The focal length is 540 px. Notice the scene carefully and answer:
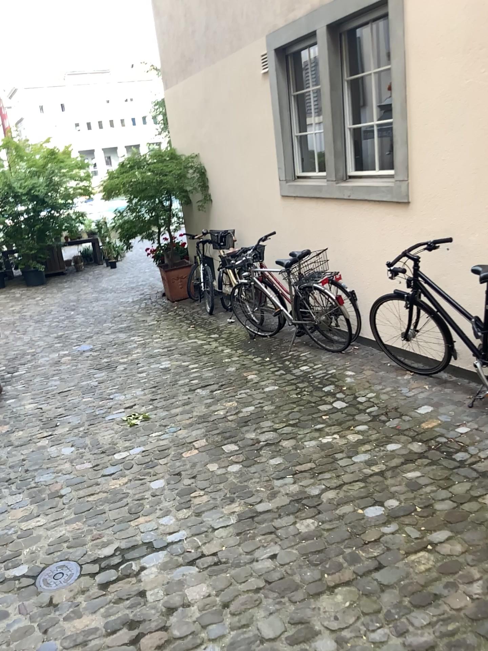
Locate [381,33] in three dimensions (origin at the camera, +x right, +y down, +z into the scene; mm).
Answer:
(1035, -2133, 4043)

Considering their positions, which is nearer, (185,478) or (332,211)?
(185,478)

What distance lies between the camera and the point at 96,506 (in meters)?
2.92

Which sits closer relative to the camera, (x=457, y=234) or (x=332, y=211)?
(x=457, y=234)

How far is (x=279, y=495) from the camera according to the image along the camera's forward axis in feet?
9.12

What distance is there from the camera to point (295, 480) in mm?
2912

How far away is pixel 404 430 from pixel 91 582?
1.99 meters

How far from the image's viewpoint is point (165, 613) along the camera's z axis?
6.85 ft

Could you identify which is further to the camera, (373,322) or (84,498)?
(373,322)

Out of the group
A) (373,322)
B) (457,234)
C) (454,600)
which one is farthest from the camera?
(373,322)

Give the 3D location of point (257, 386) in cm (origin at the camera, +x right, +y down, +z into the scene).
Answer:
(11, 56, 444)

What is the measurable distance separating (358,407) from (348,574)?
5.65 feet

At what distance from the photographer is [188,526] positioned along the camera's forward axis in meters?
2.62

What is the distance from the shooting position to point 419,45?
11.7 feet

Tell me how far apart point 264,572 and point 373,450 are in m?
1.16

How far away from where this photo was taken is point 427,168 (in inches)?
148

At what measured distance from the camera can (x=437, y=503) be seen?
253cm

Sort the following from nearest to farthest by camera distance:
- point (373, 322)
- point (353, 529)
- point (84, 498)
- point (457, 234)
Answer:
point (353, 529), point (84, 498), point (457, 234), point (373, 322)

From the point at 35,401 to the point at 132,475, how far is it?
189 cm

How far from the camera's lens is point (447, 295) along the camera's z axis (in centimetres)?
382

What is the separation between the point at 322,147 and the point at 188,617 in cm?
407

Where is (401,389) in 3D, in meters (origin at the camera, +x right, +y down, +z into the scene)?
(1.16, 0.52, 3.95)

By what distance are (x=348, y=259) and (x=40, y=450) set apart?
9.82ft
